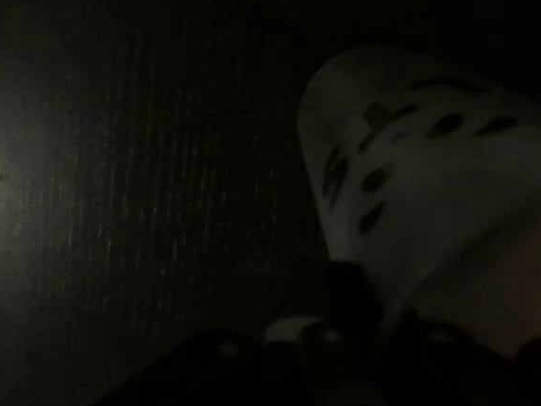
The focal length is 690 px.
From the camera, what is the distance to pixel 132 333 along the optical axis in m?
0.337

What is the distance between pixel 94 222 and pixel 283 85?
10.5 cm

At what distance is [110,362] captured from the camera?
1.122 ft

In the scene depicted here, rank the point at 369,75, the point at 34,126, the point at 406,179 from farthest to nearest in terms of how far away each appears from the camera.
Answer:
the point at 34,126 > the point at 369,75 > the point at 406,179

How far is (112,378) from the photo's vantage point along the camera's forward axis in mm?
345

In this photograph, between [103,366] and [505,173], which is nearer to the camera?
[505,173]

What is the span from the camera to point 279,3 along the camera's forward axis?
0.290 metres

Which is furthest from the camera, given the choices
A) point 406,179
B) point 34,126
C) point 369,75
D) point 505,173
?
point 34,126

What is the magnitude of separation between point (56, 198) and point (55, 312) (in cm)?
5.9

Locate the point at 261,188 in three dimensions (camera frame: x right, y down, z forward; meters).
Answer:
(-0.005, -0.006, 0.317)

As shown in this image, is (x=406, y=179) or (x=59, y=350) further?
(x=59, y=350)

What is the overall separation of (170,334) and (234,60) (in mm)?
138

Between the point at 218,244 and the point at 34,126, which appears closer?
the point at 34,126

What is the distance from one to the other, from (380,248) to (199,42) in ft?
0.555

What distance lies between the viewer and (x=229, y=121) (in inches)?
11.99

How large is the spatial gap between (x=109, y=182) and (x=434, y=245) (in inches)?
8.03

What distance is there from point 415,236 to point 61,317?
0.773 ft

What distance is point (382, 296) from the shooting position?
141 mm

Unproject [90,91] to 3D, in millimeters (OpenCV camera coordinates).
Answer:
(-77, -48, 293)

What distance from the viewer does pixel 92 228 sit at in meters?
0.315

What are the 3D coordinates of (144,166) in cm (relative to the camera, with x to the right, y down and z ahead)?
(-5.6, -1.6, 30.7)

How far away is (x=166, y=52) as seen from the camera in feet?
0.954

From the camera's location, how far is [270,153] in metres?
0.312
